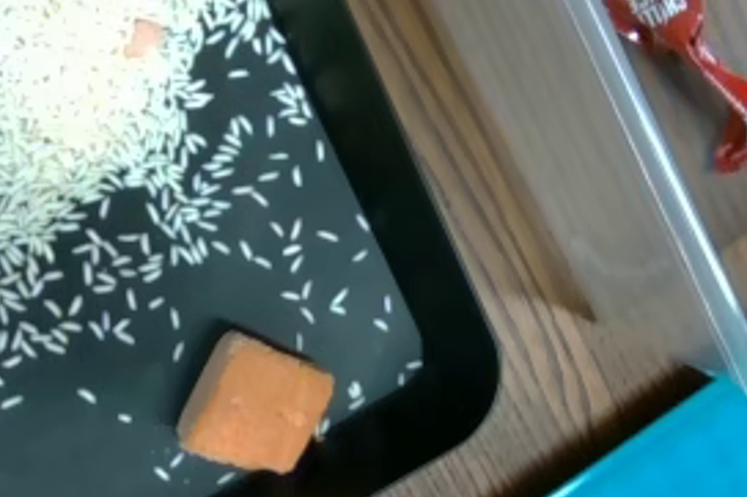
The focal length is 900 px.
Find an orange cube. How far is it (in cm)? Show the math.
Location: (262, 396)
Edge pixels: (198, 381), (311, 438)
Apparent span = sqrt((311 - 198)^2 + (438 - 381)^2) = 127 px
True span ≈ 4.0 cm
Distance from the camera = focal length * true span / apparent span = 900 * 4.0 / 127 = 28.3 cm
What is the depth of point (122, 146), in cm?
27.0
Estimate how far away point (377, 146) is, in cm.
26.6
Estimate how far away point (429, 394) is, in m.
0.30
